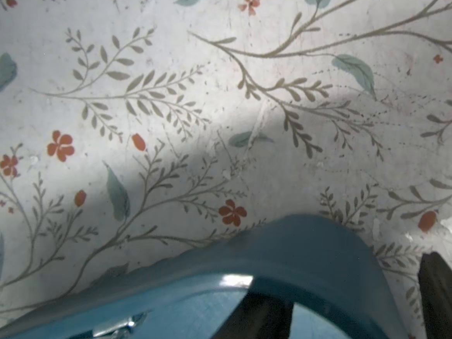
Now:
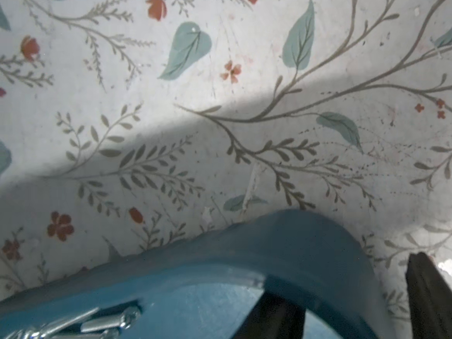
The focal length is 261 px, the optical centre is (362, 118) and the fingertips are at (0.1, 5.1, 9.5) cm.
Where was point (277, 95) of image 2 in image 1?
[295, 32]
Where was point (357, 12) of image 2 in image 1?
out of view
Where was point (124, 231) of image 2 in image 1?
[126, 157]
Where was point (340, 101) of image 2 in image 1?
[358, 44]
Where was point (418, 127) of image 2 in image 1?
[434, 79]
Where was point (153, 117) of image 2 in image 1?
[165, 43]
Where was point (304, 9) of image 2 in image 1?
out of view
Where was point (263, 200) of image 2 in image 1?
[270, 139]
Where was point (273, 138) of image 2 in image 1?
[286, 76]
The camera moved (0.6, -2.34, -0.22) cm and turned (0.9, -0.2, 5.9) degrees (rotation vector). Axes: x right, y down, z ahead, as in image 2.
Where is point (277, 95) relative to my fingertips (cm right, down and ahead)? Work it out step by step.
In image 1: (295, 32)
Lens distortion: small
Without the rotation = (295, 32) rotated by (-0.9, 0.2, -5.9) degrees = (288, 44)
Parallax in y = 44 - 95 = -51 px
Pixels from centre = 44 - 118 = -74 px
Depth = (focal length × move down - pixels from centre × move ahead) / parallax = (261 × (-2.34) - (-74) × (-0.22)) / (-51) = (-610.74 - 16.28) / (-51) = -627.02 / (-51) = 12.3 cm
Right of the camera = (x - centre x) × depth / focal length = (277 - 362) × 12.3 / 261 = -4.0 cm
Down from the camera = (y - centre y) × depth / focal length = (95 - 118) × 12.3 / 261 = -1.1 cm
From the fingertips = (right, down, depth) - fingertips = (-4.0, -1.1, 12.3) - (0.1, 5.1, 9.5) = (-4.1, -6.2, 2.8) cm
Between the fingers? no
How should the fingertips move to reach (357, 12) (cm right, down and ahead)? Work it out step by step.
In image 1: out of view, so can't triangulate
Depth by eye ≈ 12.7 cm
Right of the camera ≈ -0.2 cm
Down from the camera ≈ -4.8 cm
From the fingertips = (right, down, depth) - fingertips = (-0.2, -4.8, 12.7) - (0.1, 5.1, 9.5) = (-0.3, -9.9, 3.2) cm
Between the fingers? no
